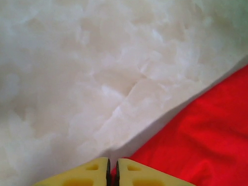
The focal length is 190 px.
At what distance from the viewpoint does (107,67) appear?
191 millimetres

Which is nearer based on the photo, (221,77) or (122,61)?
(122,61)

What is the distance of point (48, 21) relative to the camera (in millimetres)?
178

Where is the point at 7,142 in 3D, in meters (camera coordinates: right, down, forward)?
(-0.094, 0.040, 0.148)

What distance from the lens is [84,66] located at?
183 millimetres

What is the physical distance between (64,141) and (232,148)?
18.1cm

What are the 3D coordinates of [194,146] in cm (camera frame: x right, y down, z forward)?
(7.2, 5.5, 19.9)

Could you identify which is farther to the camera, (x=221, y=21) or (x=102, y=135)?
(x=221, y=21)

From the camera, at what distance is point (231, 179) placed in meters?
0.211

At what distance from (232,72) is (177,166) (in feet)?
0.473

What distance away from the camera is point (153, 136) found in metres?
0.187

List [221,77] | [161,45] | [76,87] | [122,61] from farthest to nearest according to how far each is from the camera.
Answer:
[221,77], [161,45], [122,61], [76,87]

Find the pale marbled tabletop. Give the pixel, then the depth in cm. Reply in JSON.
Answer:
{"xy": [80, 66], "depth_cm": 18.1}

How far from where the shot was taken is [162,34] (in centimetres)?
22.1

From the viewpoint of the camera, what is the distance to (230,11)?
0.268 m

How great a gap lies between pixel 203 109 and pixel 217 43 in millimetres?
92

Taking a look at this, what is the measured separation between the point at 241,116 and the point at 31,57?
0.775 feet

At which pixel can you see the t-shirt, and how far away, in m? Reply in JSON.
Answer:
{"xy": [213, 144], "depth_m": 0.209}

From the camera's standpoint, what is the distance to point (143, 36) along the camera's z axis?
0.696 ft
